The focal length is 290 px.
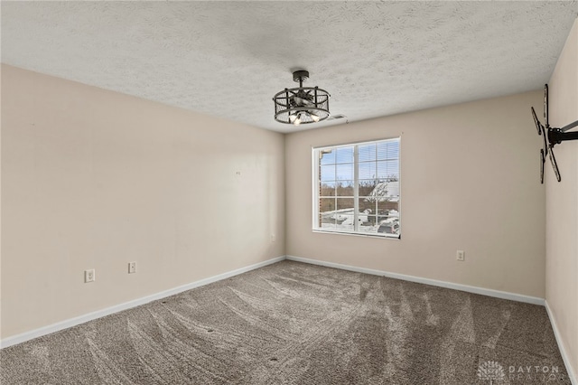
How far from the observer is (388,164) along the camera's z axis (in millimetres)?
4422

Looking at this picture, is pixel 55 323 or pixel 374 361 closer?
pixel 374 361

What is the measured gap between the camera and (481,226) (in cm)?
354

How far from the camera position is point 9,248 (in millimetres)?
2484

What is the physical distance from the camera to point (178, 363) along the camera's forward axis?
219 cm

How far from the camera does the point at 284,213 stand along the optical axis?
5.49m

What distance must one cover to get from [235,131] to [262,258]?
216cm

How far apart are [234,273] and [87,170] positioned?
2.42m

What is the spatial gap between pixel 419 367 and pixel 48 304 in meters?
3.24

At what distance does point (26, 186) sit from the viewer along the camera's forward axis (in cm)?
257

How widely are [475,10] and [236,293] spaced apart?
354 cm

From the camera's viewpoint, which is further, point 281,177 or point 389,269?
point 281,177

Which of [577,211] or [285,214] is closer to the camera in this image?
[577,211]

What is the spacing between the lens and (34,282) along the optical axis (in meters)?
2.62

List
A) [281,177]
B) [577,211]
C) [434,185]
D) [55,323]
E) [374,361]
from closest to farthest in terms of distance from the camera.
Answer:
[577,211]
[374,361]
[55,323]
[434,185]
[281,177]

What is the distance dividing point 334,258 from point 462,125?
2.70 m

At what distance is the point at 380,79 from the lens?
2.87 metres

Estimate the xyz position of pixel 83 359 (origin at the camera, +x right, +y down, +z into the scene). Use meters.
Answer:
(-1.60, 1.30, 2.27)

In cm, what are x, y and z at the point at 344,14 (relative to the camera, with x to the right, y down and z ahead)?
(34, -109, 179)

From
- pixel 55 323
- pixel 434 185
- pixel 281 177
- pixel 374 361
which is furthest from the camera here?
pixel 281 177

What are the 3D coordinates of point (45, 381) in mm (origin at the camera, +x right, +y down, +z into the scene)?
(-1683, 1308, 2014)

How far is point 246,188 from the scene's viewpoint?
4727 mm

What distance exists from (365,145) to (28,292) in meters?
4.42
